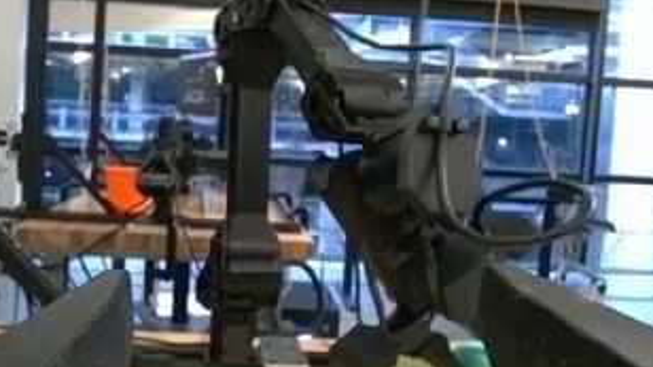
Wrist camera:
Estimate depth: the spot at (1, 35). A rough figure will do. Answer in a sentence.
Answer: Its depth is about 3.7 meters.
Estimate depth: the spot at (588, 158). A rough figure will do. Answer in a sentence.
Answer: Its depth is about 4.5 meters.
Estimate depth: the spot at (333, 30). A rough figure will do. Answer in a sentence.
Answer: Its depth is about 0.6 meters.
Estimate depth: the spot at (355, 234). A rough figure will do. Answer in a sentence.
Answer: Its depth is about 0.5 meters.
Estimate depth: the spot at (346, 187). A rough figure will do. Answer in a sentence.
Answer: Its depth is about 0.5 meters.
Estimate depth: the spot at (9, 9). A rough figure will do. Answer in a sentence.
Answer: Its depth is about 3.7 meters.
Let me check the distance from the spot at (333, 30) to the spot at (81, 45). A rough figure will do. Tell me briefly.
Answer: About 3.3 meters apart.
